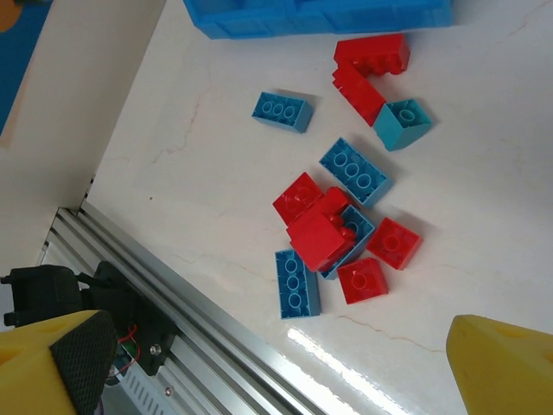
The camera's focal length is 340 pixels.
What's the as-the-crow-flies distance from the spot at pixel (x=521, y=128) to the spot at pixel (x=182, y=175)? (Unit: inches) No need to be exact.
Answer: about 15 inches
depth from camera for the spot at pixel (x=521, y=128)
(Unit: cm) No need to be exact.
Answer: about 26 centimeters
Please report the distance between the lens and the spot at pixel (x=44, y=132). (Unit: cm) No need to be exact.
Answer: about 59 centimeters
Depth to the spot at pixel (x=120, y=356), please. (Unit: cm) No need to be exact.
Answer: about 46 centimeters
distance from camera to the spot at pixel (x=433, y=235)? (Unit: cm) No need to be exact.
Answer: about 28 centimeters
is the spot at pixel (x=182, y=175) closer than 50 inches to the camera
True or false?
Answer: true
